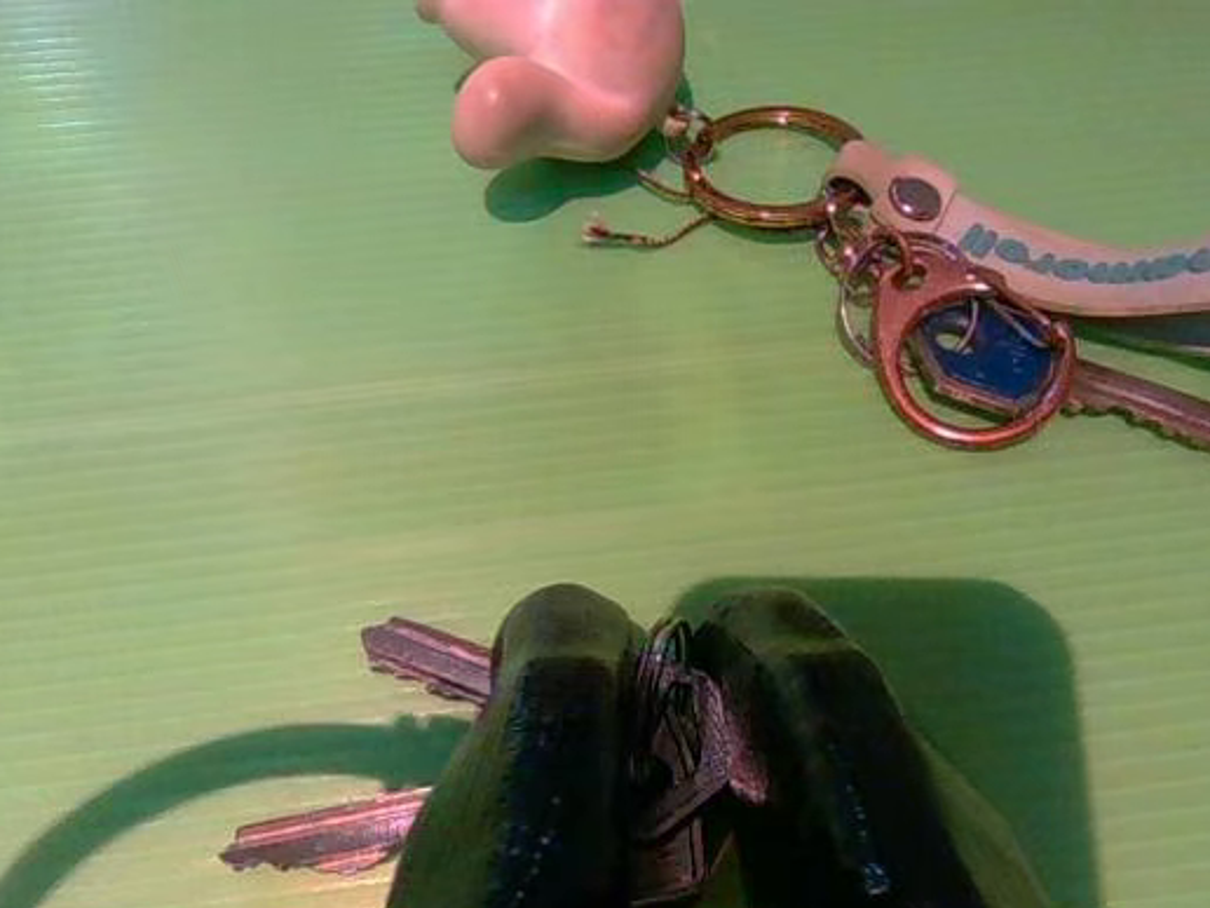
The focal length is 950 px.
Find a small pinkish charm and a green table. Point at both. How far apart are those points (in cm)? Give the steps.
Small pinkish charm: pixel (566, 71), depth: about 12.0 cm
Green table: pixel (134, 353), depth: about 12.9 cm
Offset across the image: about 6.8 cm
Depth offset = 12.9 - 12.0 = 0.9 cm
Straight-line distance = sqrt(offset across the image^2 + depth offset^2) = sqrt(6.8^2 + 0.9^2) = 6.9 cm
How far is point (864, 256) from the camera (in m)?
0.126
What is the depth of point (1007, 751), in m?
0.106
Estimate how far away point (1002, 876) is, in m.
0.064
